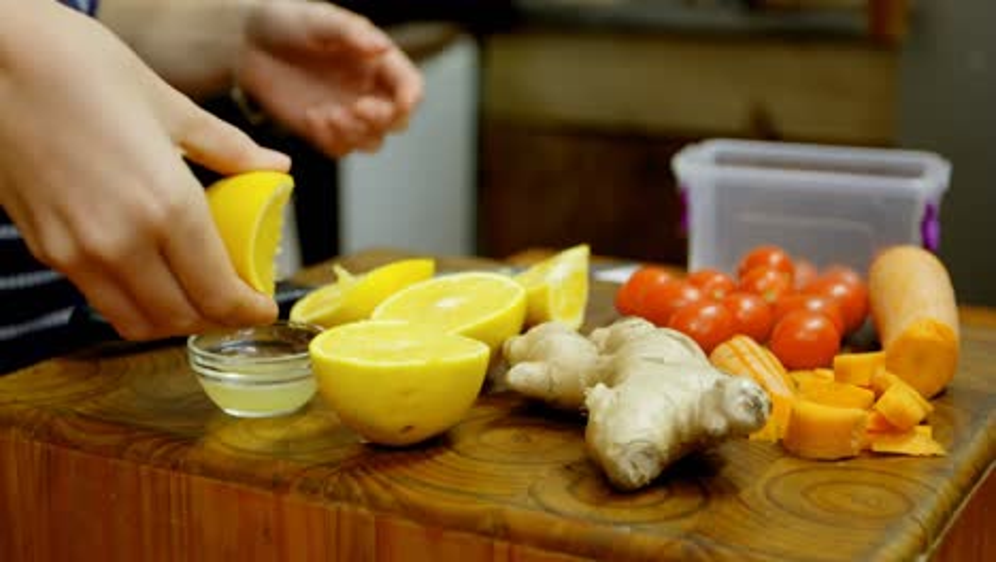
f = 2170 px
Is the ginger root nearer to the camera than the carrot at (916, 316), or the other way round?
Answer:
The ginger root.
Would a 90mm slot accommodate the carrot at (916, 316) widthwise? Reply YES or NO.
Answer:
YES.
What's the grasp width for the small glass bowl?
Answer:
51mm.
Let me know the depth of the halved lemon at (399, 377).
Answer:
859mm.
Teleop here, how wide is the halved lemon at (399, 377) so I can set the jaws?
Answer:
68mm.
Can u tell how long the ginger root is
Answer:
105mm.
